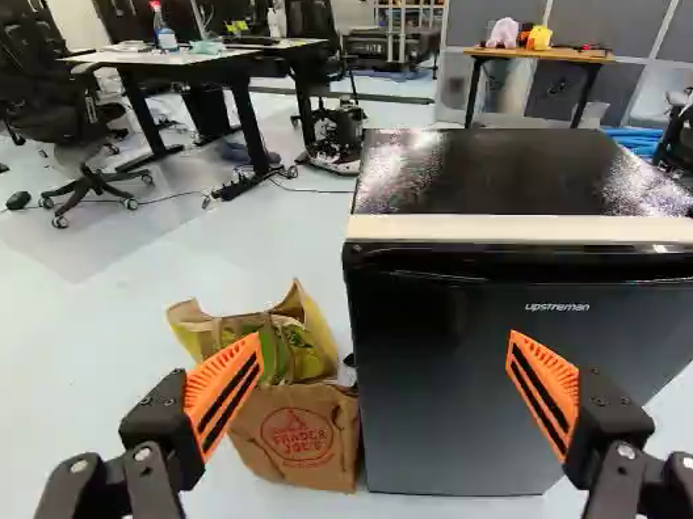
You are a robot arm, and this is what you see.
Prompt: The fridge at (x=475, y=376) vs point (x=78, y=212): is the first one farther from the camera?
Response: nope

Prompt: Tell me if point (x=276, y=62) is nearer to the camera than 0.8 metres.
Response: nope

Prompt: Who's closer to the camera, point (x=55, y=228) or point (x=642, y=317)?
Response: point (x=642, y=317)

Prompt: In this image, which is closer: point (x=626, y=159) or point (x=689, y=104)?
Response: point (x=626, y=159)

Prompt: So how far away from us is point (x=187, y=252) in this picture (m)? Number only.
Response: 1.74

